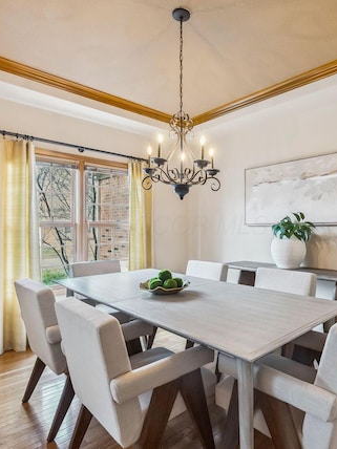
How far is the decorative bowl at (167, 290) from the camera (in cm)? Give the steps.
Edge pixels: (139, 286), (188, 286)
Real size ≈ 32.0 cm
Size in pixels = 188 − 139 = 49 px
Focal length ≈ 300 px
Distance = focal length × real size / size in pixels = 300 × 32.0 / 49 = 195.9 cm
